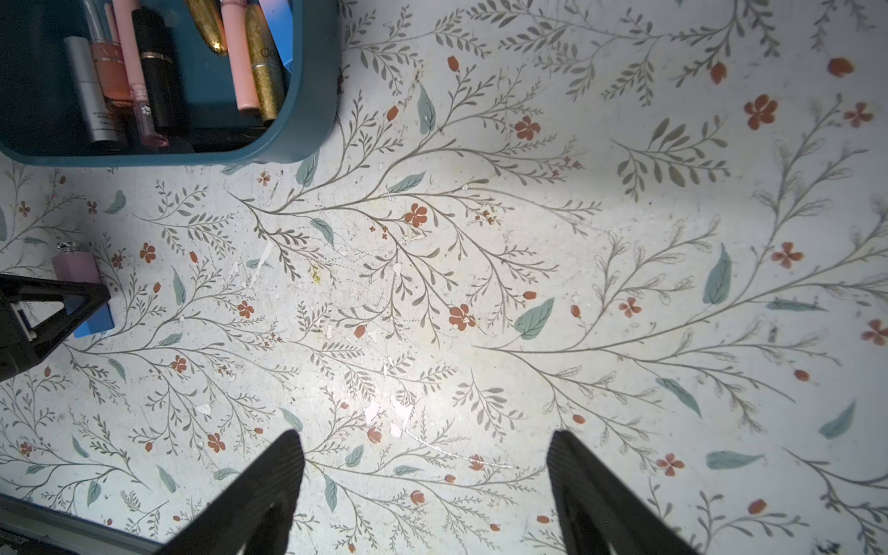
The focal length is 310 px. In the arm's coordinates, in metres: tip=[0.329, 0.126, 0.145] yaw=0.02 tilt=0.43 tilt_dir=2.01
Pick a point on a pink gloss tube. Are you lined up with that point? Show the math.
Pink gloss tube: pixel (242, 56)
Spot straight below the gripper: (465, 333)
Error right in the image: about -0.154 m
Error up in the image: about 0.178 m
Image right, in the arm's axes = (cos(yaw), sin(yaw)) = (cos(0.02), sin(0.02)) = (1.000, 0.020)
Image up, in the arm's axes = (-sin(yaw), cos(yaw)) = (-0.020, 1.000)
Move = error right * image right + error up * image up = -0.154 * (1.000, 0.020) + 0.178 * (-0.020, 1.000) = (-0.158, 0.175) m
Goal = tip + move = (0.329, 0.126) + (-0.158, 0.175) = (0.171, 0.301) m
Length of the move = sqrt((-0.158)^2 + 0.175^2) = 0.236 m
Lined up (within 0.02 m)? 0.236 >= 0.02, so no
